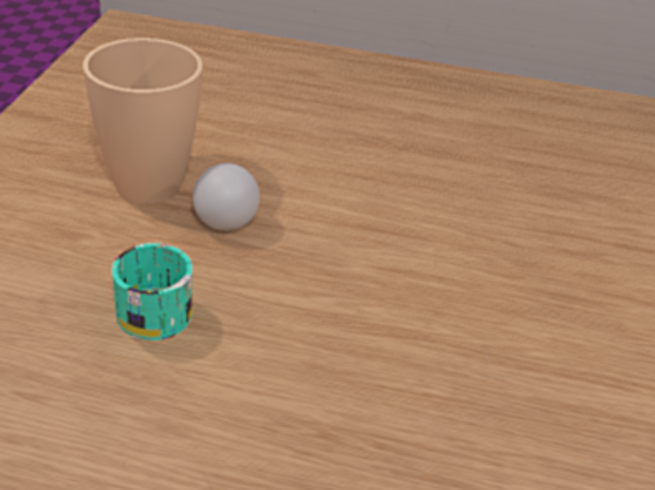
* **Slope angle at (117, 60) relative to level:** 87 degrees
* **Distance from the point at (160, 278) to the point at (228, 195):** 9.1 cm
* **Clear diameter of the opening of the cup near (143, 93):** 9.0 cm
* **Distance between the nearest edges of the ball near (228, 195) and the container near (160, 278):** 7.0 cm
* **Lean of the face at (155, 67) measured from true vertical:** 4 degrees
